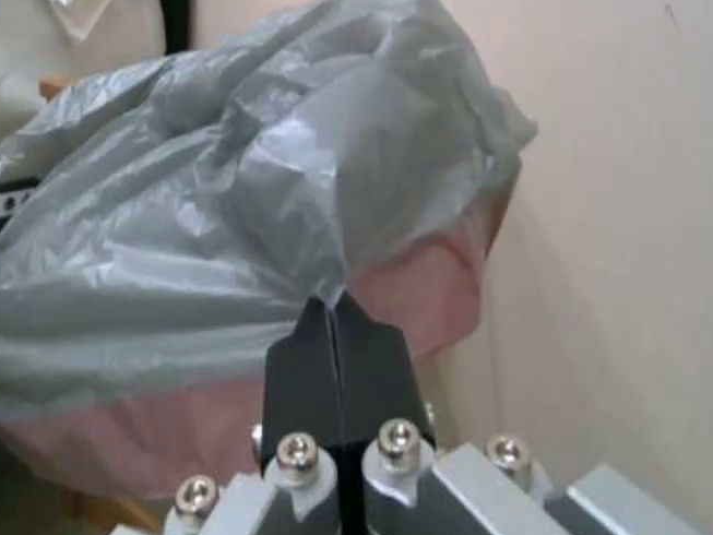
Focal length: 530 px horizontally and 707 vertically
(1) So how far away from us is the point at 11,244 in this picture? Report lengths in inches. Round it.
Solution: 8in
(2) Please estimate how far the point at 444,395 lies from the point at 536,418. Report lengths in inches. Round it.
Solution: 5in
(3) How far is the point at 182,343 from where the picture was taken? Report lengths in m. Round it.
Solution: 0.16m
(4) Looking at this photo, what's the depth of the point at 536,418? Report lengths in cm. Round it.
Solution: 71cm
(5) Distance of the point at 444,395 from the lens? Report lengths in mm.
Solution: 762mm
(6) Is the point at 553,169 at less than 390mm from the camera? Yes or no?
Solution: no
